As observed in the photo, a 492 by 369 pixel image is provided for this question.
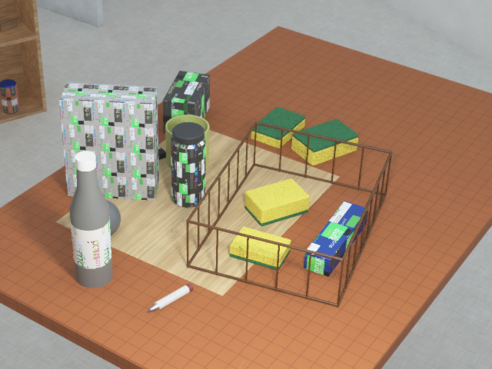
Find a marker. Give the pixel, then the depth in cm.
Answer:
(171,297), 151.8 cm

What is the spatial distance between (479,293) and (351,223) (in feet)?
4.898

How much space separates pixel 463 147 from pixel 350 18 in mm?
2784

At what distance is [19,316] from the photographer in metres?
2.861

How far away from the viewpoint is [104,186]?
173.3 centimetres

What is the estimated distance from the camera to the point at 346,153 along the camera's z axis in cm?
189.2

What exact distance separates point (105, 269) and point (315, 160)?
506 millimetres

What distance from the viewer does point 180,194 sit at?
1.711m

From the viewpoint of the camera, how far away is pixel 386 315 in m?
1.517

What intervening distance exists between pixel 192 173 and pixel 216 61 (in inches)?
101.95

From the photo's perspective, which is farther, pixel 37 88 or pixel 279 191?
pixel 37 88

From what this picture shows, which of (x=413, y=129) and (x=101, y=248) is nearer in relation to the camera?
(x=101, y=248)

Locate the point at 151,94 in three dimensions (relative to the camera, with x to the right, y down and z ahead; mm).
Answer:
(-162, -153, 1660)

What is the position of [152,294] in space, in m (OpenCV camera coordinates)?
(-0.148, 0.175, 1.539)

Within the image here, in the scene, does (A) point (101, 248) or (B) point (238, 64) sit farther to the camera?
(B) point (238, 64)

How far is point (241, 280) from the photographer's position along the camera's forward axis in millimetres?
1568

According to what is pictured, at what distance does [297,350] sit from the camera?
1.448 metres

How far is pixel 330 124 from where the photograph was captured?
6.278 feet
